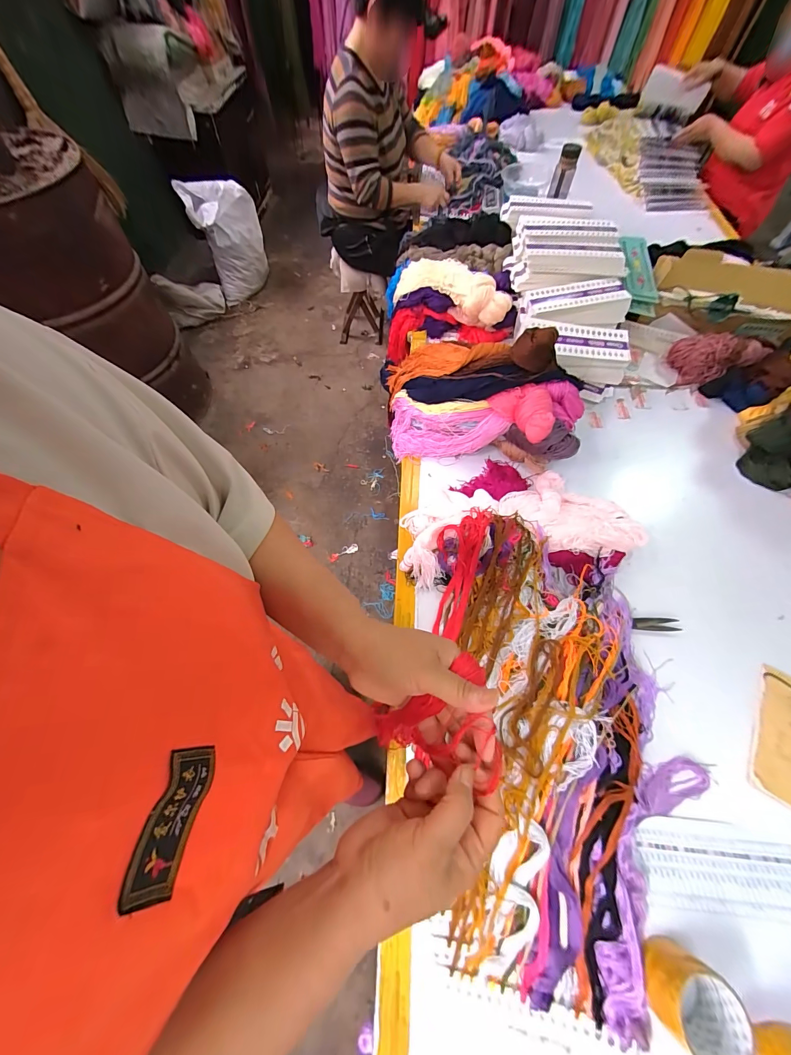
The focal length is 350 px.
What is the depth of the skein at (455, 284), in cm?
103.8
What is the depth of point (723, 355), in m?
0.909
